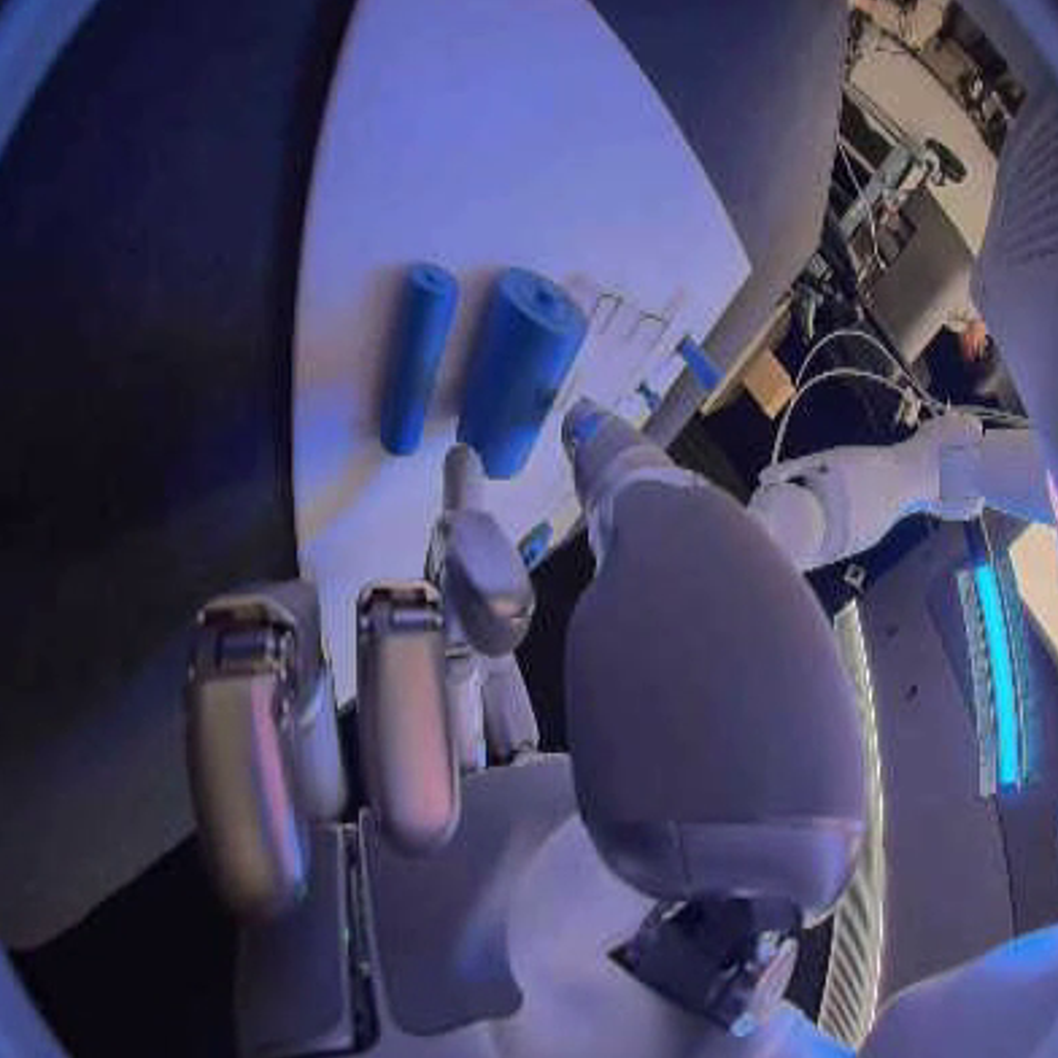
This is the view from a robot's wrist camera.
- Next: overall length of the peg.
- about 4.7cm
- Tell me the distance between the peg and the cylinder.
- about 3.4cm
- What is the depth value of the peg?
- about 8.8cm
